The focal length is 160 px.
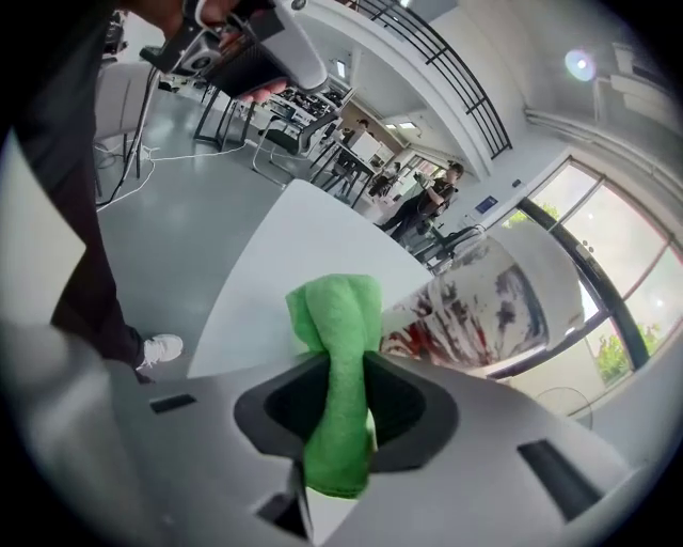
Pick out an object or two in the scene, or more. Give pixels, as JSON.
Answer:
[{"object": "cloth", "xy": [336, 321]}, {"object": "cup", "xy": [480, 310]}]

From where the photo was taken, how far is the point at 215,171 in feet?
3.727

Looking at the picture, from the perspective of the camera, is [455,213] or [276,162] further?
[455,213]

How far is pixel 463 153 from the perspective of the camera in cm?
254.1

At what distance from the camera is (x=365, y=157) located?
160.1 centimetres

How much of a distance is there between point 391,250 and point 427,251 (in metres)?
3.428

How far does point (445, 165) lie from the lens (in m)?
4.069

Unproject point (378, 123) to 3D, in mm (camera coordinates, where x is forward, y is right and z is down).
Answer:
(4290, 1038, -5084)

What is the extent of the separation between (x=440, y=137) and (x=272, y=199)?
4489 millimetres

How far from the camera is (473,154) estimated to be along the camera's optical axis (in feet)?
8.050

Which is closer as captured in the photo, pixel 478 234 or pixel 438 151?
pixel 478 234

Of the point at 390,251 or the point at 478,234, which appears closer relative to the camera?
the point at 390,251

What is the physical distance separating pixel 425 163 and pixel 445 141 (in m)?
1.563

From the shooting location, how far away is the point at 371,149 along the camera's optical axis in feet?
5.026

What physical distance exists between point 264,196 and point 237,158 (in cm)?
71.4

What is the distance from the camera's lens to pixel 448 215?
334.8cm

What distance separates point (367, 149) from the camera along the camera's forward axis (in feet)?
5.004

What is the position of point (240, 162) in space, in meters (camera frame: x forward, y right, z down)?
(1.430, -1.232, -1.249)
